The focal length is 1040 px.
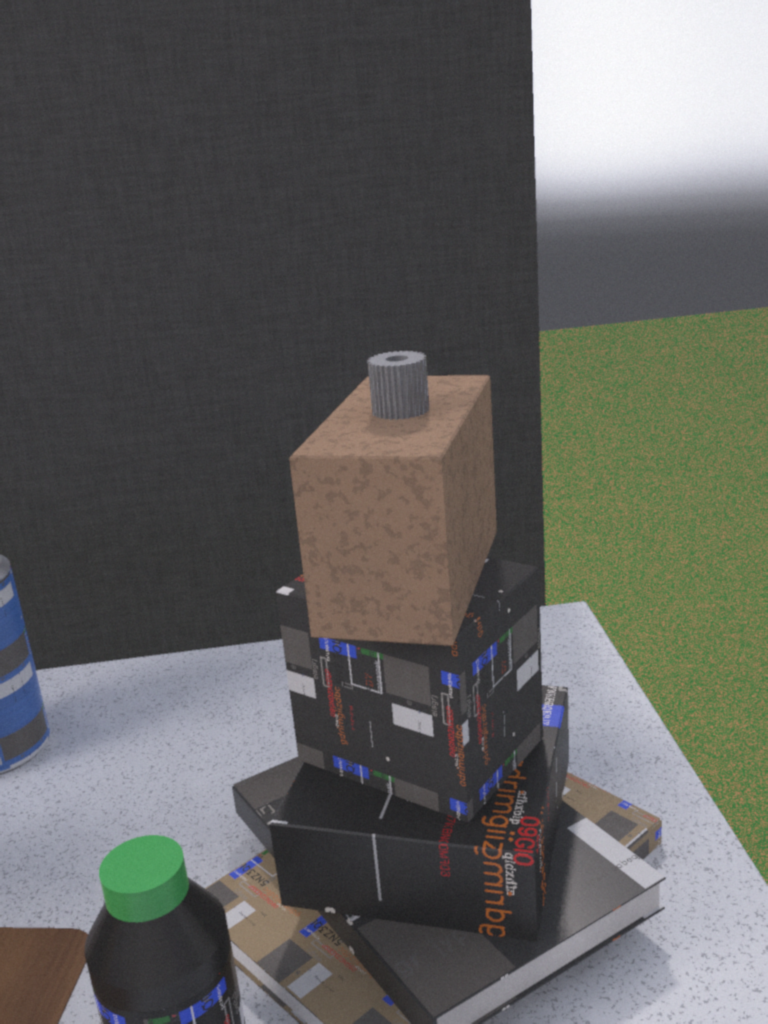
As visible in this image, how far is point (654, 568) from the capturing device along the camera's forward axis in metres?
2.576

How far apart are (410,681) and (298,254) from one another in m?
0.471

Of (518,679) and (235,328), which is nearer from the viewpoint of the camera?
(518,679)

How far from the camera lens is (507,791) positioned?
44.1 cm

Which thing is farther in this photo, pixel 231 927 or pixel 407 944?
pixel 231 927

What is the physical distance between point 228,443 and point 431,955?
50.7cm

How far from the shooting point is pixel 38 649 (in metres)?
0.895

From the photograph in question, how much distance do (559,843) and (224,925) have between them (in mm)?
164

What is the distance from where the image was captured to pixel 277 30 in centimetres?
73.7

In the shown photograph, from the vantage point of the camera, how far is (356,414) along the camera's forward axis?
41.0 cm

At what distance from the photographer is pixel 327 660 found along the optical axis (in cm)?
43.7

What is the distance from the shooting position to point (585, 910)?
1.429 feet

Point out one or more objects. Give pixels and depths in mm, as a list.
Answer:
- box [423,697]: 412 mm

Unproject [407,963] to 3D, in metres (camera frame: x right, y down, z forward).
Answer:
(0.009, 0.180, 0.417)

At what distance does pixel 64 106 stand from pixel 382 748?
0.540m

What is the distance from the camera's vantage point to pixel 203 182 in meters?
0.769

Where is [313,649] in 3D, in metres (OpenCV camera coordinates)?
(-0.030, 0.058, 0.439)

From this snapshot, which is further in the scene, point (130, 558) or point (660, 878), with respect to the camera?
point (130, 558)
